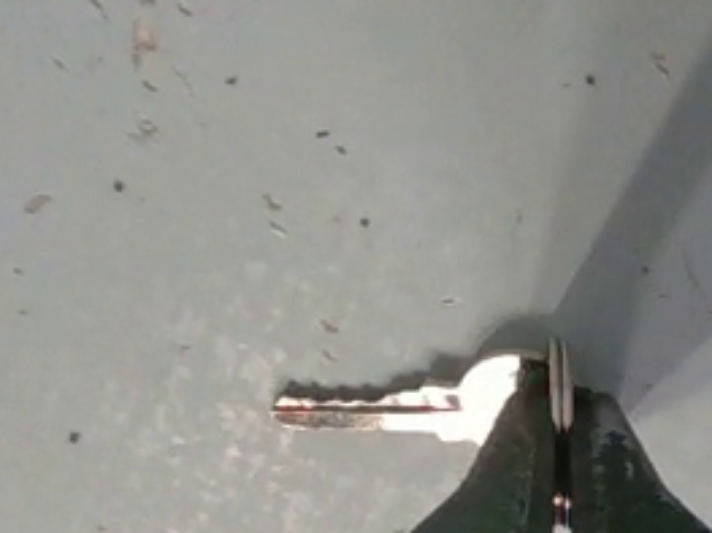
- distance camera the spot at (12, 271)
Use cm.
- Maybe 16.4cm.
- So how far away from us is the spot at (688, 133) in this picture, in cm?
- The camera is 12.6cm from the spot at (688, 133).
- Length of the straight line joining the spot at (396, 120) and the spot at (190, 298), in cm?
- They're about 4.0cm apart.
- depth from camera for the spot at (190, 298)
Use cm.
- Maybe 15.8cm.
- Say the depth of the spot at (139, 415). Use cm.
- 17.1cm from the camera.
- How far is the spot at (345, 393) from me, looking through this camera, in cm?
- It's about 15.9cm away.
